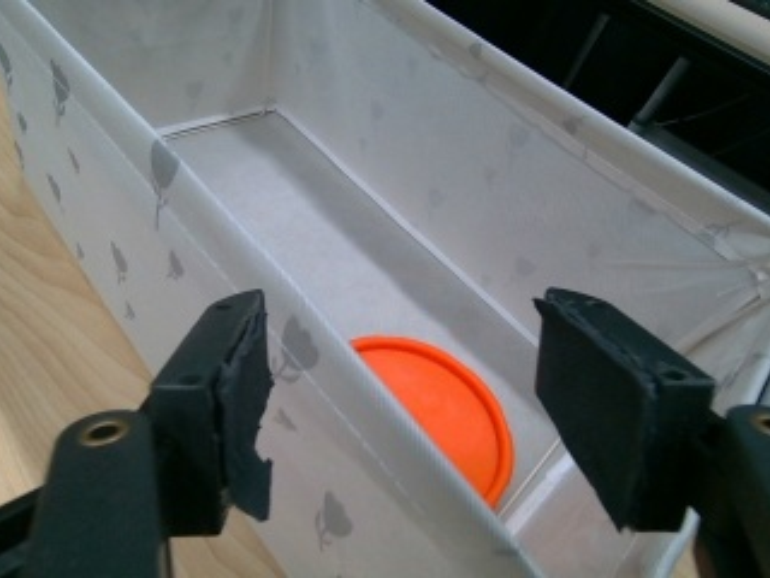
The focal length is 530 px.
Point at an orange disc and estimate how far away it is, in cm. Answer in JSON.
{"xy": [441, 400], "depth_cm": 36.6}
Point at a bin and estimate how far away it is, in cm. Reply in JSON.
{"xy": [215, 217], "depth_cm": 19.3}
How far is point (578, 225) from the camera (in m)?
0.386
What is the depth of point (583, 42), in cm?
182.6
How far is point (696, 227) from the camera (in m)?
0.328
